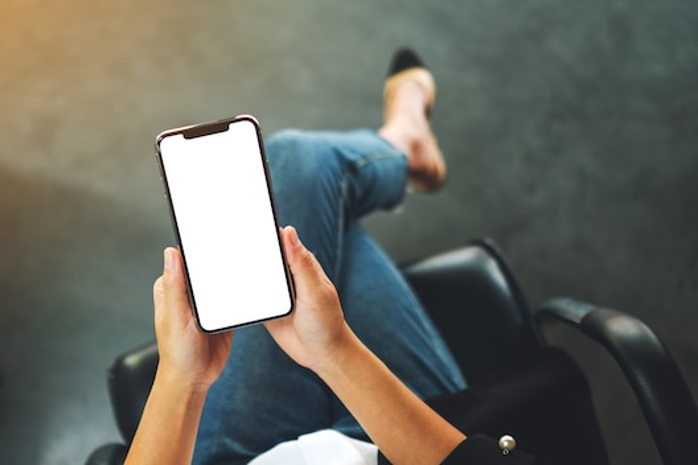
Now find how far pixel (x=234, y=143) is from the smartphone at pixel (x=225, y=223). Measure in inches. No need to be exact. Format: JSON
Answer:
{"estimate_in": 2}
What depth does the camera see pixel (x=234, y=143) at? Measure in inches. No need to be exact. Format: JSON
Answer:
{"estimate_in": 27}
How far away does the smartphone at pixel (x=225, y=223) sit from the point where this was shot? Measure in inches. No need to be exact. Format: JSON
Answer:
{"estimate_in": 27}
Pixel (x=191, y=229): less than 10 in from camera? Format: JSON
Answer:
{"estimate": false}
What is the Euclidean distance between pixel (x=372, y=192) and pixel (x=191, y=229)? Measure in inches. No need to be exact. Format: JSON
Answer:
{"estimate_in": 10}
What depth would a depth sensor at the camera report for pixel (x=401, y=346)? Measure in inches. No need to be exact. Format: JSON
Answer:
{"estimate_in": 32}
